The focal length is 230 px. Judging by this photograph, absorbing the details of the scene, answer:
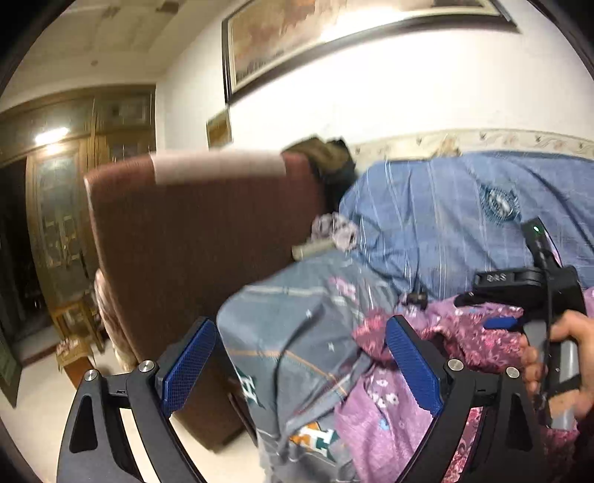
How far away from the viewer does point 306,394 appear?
354 millimetres

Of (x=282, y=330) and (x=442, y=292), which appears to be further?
(x=442, y=292)

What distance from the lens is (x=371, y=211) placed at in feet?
2.312

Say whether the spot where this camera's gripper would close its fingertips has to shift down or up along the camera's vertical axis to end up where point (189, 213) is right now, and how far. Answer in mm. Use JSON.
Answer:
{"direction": "up", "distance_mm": 141}

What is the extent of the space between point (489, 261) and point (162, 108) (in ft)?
9.149

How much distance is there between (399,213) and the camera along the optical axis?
0.659 metres

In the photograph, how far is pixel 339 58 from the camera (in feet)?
2.756

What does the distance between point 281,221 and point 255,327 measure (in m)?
0.427

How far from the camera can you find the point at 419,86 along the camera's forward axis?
27.54 inches

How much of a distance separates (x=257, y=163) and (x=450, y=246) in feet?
2.091

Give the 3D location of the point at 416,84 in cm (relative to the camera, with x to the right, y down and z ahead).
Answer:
(50.3, -73.7, 70.3)

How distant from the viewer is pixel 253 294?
0.566m

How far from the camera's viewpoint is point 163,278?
19.36 inches

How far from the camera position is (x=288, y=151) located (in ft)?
2.950

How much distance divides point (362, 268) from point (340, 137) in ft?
2.173

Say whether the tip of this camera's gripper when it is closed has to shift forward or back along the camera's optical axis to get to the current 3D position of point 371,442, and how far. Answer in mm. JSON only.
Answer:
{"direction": "forward", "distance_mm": 114}

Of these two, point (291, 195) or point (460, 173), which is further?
point (291, 195)

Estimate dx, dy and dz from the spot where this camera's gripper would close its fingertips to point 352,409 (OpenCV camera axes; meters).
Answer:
(0.088, 0.224, 0.189)

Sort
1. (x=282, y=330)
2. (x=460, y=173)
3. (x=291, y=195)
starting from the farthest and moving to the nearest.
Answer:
(x=291, y=195)
(x=460, y=173)
(x=282, y=330)

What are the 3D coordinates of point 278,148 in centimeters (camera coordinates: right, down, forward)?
(-11.9, -59.0, 119.2)

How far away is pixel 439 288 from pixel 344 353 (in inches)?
13.60

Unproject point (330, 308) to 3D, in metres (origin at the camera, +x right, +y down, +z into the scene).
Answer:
(0.073, 0.128, 0.546)

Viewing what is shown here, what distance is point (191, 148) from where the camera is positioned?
1.614 m

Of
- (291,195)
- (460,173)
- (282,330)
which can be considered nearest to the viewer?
(282,330)

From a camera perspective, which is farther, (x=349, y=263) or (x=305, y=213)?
(x=305, y=213)

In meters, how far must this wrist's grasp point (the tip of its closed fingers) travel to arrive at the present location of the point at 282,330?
0.343

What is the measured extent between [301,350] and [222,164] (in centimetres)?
52.0
